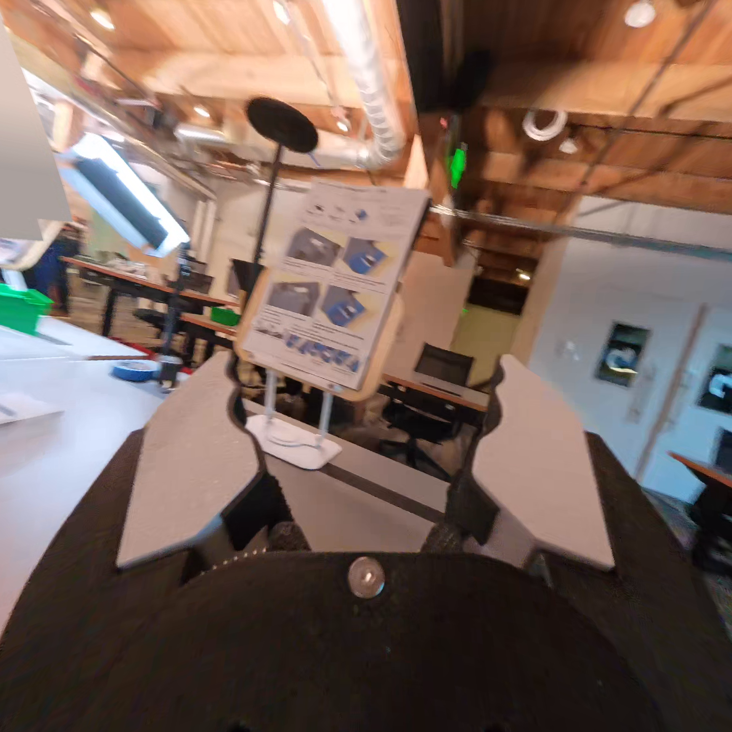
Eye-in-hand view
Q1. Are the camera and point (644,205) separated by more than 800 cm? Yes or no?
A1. no

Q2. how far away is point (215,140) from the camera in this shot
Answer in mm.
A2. That's 3786 mm.

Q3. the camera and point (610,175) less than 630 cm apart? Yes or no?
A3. yes

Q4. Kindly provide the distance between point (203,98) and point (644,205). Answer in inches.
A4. Around 224.5 in.

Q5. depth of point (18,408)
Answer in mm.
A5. Maybe 475 mm.

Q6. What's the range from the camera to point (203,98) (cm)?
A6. Looks like 388.2 cm.

